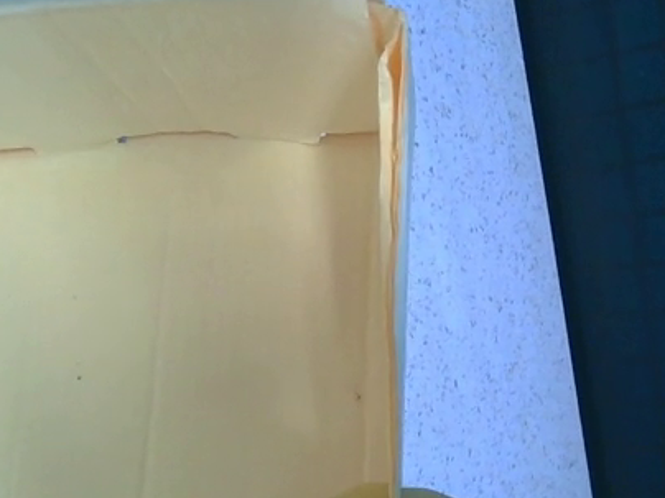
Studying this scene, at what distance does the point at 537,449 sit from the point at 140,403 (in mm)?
336

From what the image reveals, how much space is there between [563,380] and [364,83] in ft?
1.32

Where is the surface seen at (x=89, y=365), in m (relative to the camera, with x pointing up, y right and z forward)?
(-0.026, -0.053, 0.145)

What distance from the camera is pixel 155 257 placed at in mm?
147

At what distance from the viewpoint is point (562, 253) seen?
1.610 ft

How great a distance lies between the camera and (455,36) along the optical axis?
1.201ft

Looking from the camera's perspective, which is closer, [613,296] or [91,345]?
[91,345]

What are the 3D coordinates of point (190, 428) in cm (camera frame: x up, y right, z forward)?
(-3.8, -3.0, 13.8)

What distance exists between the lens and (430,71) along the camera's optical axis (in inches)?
13.30

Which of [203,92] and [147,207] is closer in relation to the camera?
[203,92]

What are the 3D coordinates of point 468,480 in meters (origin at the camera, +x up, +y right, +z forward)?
(-0.123, 0.072, 0.330)

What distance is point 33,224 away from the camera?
0.15 meters

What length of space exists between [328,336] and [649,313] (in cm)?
40.7

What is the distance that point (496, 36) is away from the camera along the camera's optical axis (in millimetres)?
417

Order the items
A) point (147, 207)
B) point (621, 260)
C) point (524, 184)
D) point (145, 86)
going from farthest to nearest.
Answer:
1. point (621, 260)
2. point (524, 184)
3. point (147, 207)
4. point (145, 86)

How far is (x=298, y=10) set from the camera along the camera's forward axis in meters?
0.10

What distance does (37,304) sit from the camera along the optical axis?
5.89 inches

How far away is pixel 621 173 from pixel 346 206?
0.38 m

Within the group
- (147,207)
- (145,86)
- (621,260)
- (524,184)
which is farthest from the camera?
(621,260)

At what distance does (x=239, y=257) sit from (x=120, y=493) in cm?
5.6

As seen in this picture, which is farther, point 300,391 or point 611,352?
point 611,352

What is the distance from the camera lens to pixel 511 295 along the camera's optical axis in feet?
1.30
